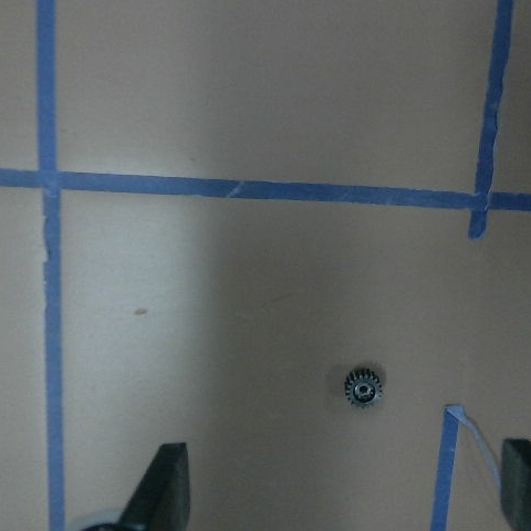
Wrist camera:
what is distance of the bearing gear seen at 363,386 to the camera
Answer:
Around 0.310 m.
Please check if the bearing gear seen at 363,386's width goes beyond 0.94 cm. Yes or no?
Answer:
Yes.
